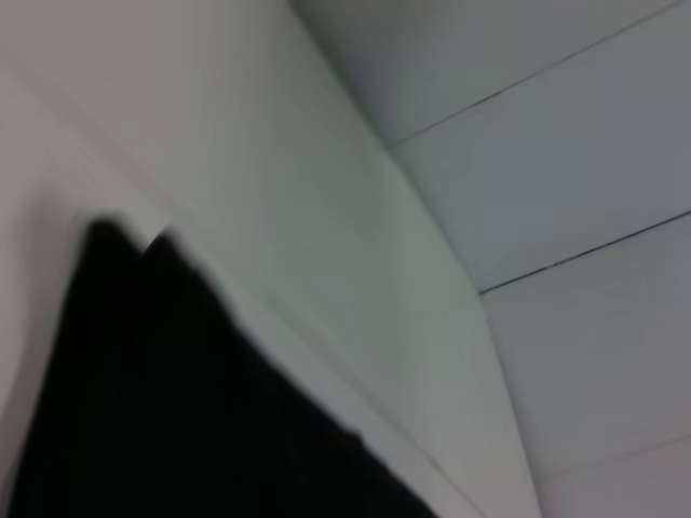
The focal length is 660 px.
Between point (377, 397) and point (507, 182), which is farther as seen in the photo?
point (507, 182)

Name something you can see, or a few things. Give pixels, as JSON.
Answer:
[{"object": "shirt", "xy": [163, 410]}]

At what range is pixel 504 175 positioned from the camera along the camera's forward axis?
103.3 cm

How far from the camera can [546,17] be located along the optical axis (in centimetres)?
88.4

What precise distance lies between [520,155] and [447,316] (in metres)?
0.288

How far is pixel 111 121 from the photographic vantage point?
35.1 cm

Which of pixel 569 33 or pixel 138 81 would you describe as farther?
pixel 569 33

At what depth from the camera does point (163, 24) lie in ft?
1.523

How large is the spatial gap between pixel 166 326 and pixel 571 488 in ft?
2.662

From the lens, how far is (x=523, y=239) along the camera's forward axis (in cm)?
110.5

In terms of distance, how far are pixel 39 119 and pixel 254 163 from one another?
22.0 centimetres

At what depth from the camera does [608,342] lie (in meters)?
1.024

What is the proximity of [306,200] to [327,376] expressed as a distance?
7.09 inches

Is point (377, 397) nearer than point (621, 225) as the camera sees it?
Yes

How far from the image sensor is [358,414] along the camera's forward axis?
1.611 feet

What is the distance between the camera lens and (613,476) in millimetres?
924

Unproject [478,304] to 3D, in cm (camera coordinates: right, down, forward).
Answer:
(25.0, 7.6, 117.2)

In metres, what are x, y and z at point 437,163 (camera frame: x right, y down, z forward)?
(0.155, -0.154, 1.024)
